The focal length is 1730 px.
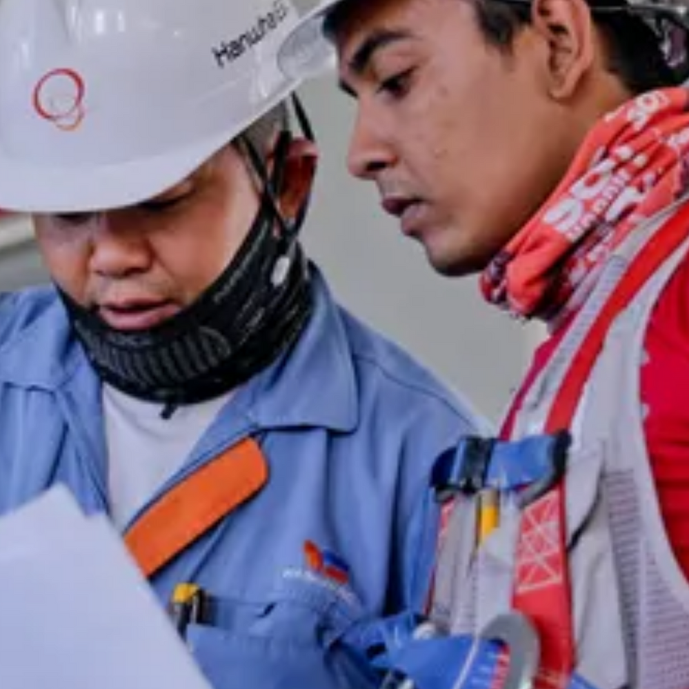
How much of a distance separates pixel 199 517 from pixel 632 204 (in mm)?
441

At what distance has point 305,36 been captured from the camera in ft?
4.66

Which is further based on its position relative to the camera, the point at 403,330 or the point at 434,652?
the point at 403,330

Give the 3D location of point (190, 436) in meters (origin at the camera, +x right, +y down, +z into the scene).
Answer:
(-0.13, 0.08, 1.42)

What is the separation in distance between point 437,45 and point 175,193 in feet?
1.18

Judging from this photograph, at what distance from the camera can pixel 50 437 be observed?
4.50 feet

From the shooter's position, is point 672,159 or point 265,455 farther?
point 265,455

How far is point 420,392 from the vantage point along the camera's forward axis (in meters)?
1.41

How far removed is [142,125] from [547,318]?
460mm

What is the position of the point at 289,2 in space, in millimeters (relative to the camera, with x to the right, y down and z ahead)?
(-50, -311, 1575)

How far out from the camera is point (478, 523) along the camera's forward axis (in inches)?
39.5

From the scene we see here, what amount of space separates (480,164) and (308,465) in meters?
0.32

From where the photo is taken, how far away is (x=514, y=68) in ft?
3.66

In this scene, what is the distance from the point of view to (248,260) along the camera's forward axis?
4.66 feet

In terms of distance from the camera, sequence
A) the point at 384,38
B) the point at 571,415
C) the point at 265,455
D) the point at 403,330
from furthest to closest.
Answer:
the point at 403,330, the point at 265,455, the point at 384,38, the point at 571,415

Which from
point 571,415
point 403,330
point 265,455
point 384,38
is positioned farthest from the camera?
point 403,330

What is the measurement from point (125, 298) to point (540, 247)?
1.44 feet

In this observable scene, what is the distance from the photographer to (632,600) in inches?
35.8

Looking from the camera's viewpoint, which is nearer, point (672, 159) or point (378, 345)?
point (672, 159)

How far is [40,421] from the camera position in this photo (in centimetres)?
138

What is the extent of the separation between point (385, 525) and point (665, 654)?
455 mm

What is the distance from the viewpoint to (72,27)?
4.64 ft

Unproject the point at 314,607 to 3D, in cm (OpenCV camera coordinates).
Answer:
(-2, 19, 125)
